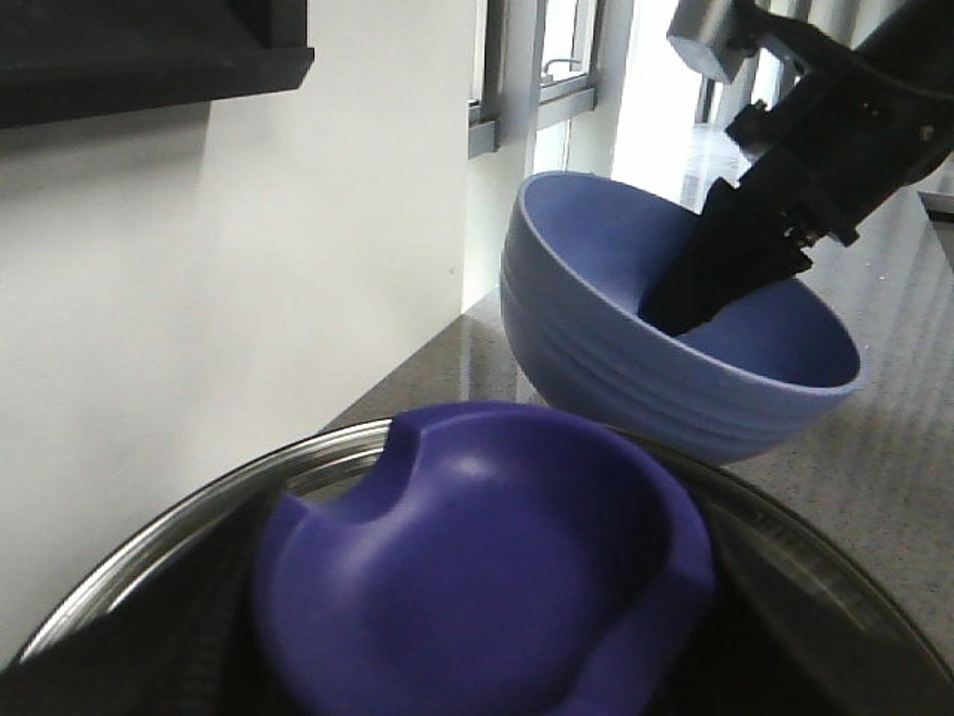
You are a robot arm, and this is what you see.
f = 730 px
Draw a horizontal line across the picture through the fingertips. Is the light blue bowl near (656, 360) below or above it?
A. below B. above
B
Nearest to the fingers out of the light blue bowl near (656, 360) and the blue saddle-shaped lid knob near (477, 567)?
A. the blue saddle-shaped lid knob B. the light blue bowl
A
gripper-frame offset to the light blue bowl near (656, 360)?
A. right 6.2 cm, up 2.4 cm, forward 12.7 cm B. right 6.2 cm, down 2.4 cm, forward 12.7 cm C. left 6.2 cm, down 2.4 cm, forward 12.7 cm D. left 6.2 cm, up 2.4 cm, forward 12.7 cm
B
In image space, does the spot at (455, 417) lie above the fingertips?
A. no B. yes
B
